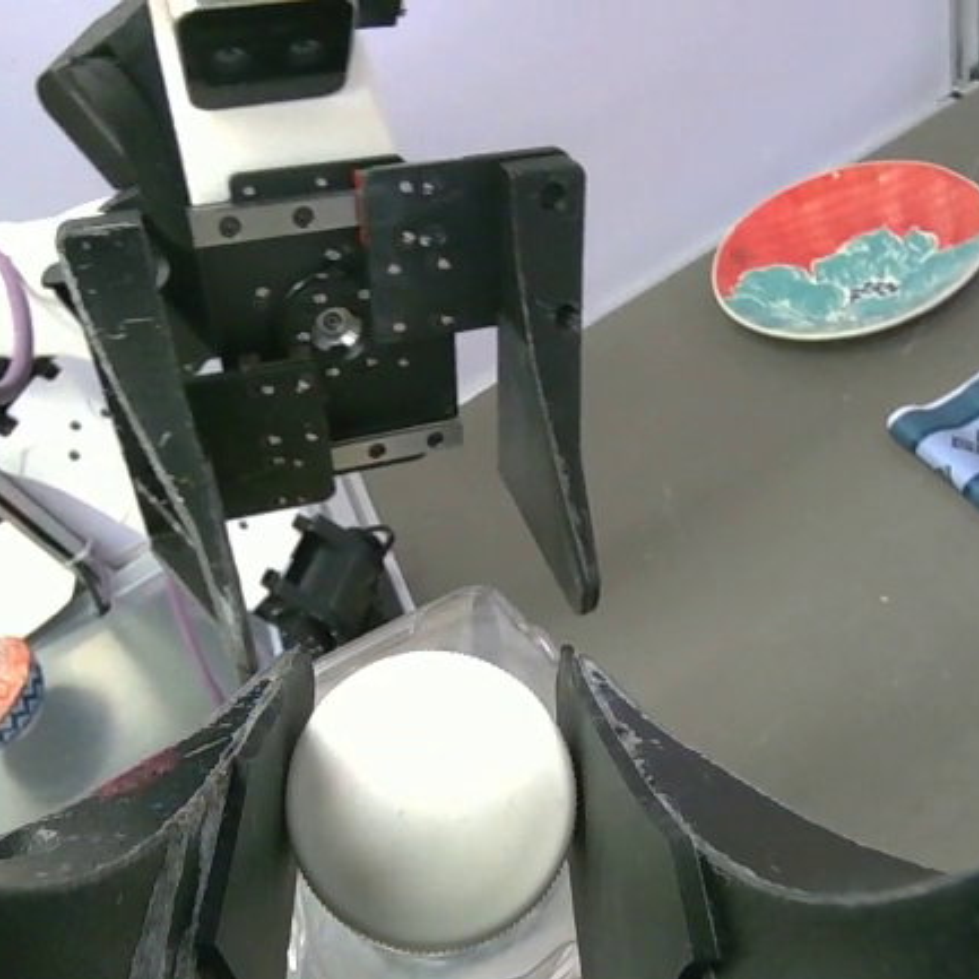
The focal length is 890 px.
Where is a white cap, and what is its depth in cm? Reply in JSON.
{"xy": [430, 778], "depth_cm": 11.4}
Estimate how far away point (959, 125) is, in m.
0.80
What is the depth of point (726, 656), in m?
0.59
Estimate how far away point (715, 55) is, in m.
0.79
